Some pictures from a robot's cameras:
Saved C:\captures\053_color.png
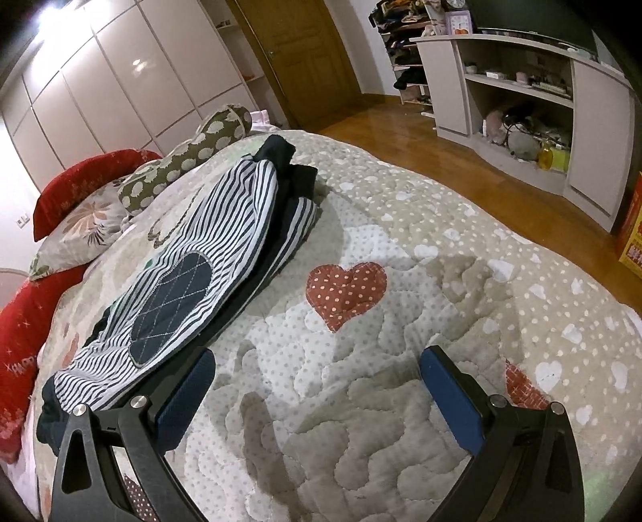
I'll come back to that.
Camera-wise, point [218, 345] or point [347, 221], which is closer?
point [218, 345]

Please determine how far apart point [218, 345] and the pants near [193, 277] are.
6.3 cm

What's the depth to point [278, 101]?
206.4 cm

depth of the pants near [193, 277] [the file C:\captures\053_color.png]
17.4 cm

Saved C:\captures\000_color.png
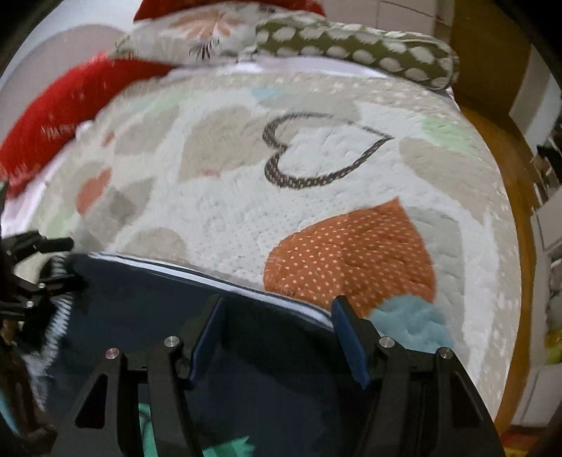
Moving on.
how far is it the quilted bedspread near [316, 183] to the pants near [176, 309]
13.8 cm

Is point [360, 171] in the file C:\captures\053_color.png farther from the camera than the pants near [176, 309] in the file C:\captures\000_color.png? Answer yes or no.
yes

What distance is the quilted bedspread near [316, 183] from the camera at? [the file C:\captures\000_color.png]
16.2 cm

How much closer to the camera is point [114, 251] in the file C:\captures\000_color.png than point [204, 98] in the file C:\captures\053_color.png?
124.3 cm

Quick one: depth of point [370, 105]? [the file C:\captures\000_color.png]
20.7 cm

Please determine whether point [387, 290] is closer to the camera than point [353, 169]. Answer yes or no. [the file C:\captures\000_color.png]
yes

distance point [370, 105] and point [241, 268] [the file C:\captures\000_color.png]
23.8 cm

